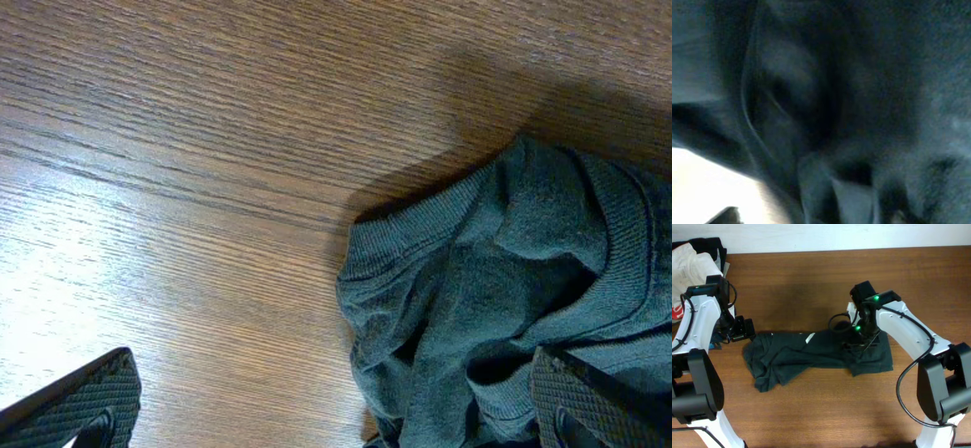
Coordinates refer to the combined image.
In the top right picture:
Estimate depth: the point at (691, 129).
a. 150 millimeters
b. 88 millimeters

a

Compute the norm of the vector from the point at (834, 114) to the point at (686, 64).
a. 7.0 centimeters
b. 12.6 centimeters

a

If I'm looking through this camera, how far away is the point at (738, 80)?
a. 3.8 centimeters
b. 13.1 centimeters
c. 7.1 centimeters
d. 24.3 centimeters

b

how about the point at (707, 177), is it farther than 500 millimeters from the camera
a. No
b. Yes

a

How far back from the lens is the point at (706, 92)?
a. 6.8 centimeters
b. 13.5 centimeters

b

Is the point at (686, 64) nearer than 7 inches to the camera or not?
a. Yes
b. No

a

